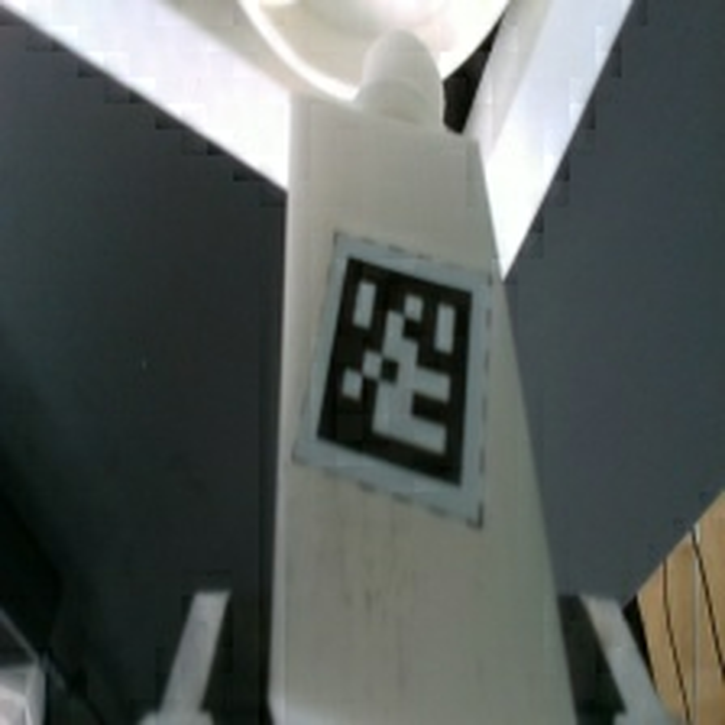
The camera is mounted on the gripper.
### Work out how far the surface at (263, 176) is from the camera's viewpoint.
roughly 208 mm

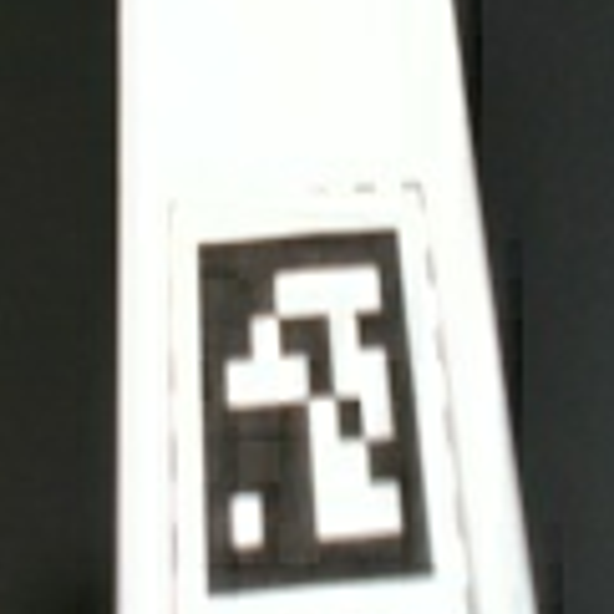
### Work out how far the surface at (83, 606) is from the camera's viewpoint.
roughly 100 mm

